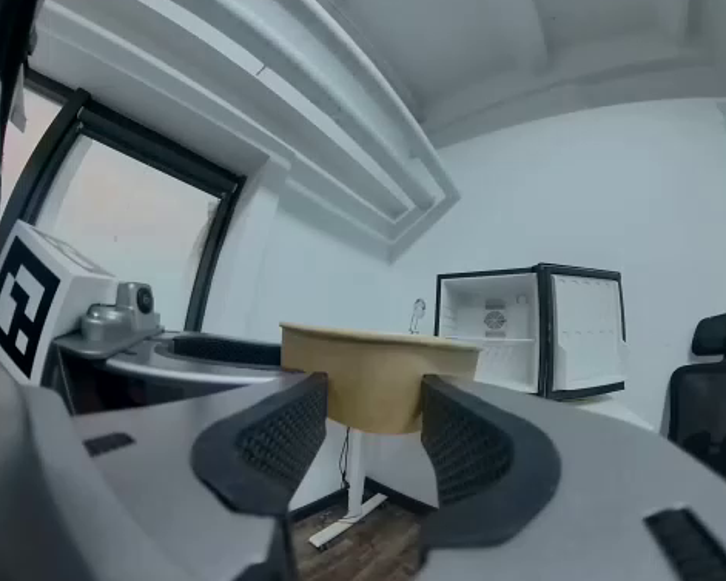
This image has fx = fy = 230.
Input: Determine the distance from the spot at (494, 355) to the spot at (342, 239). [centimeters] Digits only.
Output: 99.8
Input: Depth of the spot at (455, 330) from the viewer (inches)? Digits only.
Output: 41.1
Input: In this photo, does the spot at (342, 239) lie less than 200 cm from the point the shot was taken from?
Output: yes
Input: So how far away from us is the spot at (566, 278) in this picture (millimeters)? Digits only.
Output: 654
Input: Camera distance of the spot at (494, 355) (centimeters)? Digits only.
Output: 94.0
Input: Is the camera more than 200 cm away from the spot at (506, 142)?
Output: no
